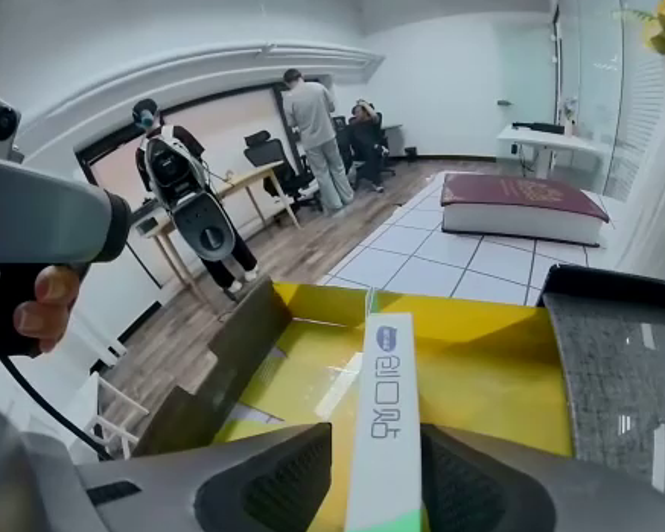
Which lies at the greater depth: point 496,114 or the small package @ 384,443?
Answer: Point 496,114.
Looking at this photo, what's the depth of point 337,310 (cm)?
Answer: 18.9 cm.
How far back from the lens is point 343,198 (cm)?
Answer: 287.8 cm.
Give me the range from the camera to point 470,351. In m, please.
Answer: 0.136 m.
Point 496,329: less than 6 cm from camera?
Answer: No.
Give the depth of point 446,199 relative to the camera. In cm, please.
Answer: 26.9 cm.
